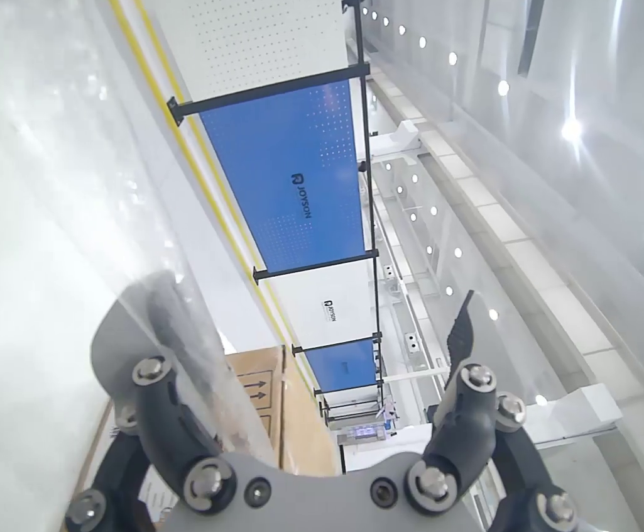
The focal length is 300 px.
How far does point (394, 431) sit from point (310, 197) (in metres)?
6.108

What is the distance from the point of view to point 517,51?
8.046m

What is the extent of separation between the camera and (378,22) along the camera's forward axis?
12.112m

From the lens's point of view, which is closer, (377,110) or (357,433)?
(357,433)

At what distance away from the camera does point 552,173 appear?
785.9cm

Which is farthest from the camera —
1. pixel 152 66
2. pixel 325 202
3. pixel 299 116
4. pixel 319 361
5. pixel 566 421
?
pixel 566 421

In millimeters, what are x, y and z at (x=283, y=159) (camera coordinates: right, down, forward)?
(-269, -737, 2110)

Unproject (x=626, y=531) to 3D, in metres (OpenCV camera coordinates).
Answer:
(5.784, 5.003, 4.631)

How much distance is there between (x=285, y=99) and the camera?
1.854 meters

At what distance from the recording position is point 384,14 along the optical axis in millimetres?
12065

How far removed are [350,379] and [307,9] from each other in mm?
4344

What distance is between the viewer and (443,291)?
34.000ft

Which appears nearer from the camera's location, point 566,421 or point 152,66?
point 152,66

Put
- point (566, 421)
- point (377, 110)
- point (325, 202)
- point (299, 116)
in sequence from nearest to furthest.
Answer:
1. point (299, 116)
2. point (325, 202)
3. point (566, 421)
4. point (377, 110)

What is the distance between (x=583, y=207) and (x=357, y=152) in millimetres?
7961

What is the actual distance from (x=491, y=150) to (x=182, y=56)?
414.88 inches

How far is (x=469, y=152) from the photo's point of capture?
10.488m

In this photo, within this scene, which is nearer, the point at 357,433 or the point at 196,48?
the point at 196,48

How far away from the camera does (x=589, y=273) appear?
6.988 metres

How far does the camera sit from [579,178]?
7176 mm

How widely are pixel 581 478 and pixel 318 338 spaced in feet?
23.148

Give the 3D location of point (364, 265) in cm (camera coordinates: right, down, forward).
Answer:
(41.3, -0.1, 289.5)

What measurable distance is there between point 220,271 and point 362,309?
1776mm
